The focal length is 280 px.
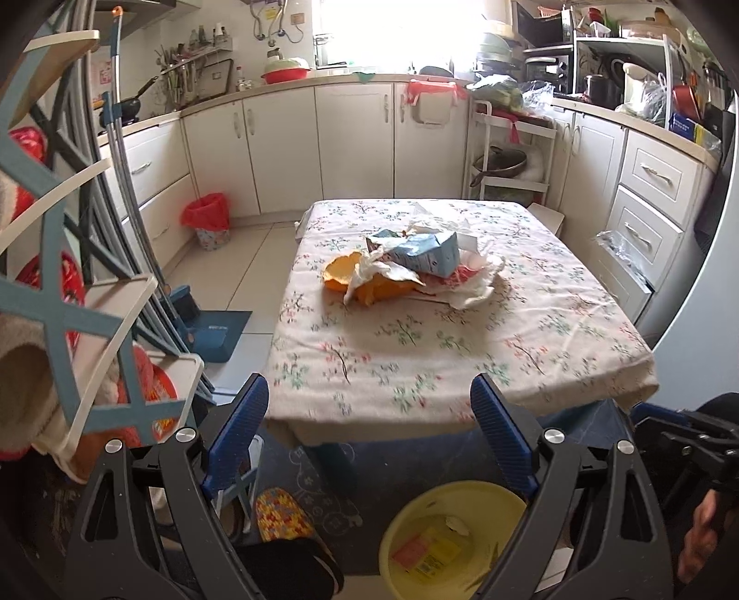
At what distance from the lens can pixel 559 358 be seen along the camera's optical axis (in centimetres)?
26.7

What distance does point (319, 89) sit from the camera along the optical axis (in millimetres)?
1051

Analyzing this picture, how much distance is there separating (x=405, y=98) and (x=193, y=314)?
126.6 cm

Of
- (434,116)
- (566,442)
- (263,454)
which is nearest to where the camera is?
(566,442)

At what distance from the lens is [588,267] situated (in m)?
0.850

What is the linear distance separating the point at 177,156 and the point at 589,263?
1.954 metres

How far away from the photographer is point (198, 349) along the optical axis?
77.8 centimetres

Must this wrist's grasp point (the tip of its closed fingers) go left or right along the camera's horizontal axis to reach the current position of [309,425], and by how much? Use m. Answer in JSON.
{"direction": "left", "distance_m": 0.052}

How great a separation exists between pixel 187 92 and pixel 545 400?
7.137 ft

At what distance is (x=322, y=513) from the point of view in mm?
485

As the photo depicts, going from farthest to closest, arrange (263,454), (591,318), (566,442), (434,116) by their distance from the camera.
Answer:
(434,116)
(263,454)
(591,318)
(566,442)

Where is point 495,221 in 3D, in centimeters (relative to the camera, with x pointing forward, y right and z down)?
(53.7, 26.6, -16.5)

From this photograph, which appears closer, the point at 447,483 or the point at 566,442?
the point at 566,442

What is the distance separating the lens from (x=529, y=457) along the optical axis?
0.202ft

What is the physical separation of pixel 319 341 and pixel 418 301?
0.133 m

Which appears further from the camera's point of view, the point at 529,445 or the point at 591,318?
the point at 591,318

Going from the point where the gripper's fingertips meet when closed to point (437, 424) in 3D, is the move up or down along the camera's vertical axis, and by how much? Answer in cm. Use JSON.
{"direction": "down", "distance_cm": 7.5}

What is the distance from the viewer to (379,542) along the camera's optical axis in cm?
43.5

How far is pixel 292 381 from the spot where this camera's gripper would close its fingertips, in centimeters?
15.5

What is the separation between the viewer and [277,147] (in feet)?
4.038

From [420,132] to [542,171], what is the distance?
629mm

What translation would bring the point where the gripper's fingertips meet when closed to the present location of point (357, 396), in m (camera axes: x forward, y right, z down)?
(0.119, -0.009, 0.052)

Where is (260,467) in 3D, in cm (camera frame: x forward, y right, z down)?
(56.2, -25.6, 39.7)

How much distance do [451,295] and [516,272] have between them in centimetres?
14.8

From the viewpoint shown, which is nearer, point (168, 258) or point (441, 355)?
point (441, 355)

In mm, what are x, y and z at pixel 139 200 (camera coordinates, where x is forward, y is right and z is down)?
(881, -985, -435)

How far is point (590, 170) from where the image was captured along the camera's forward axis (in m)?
0.786
